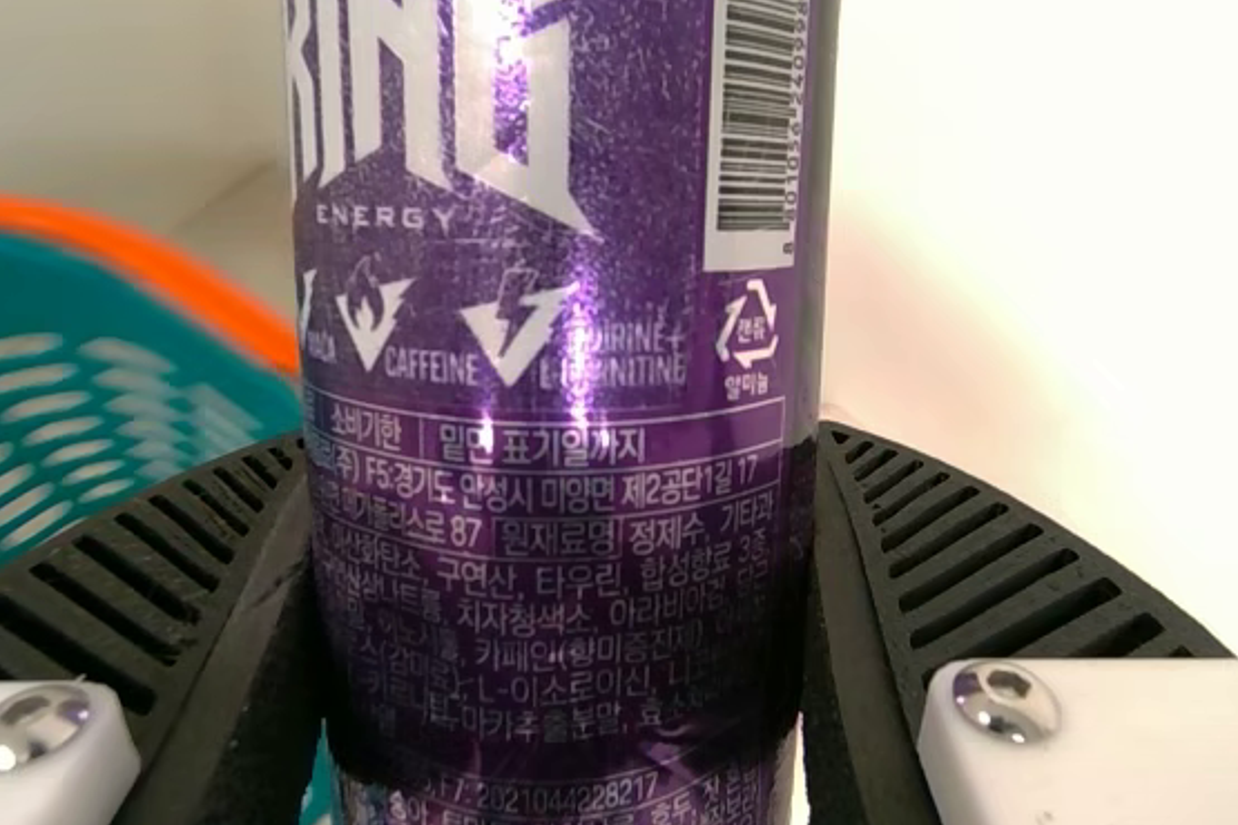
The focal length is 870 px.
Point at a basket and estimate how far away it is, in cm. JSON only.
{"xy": [94, 364], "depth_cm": 28.5}
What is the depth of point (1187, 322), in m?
0.242
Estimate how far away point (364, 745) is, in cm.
9.1
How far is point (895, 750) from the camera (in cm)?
7.0
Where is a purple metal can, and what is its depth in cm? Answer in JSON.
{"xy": [561, 56], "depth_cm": 7.2}
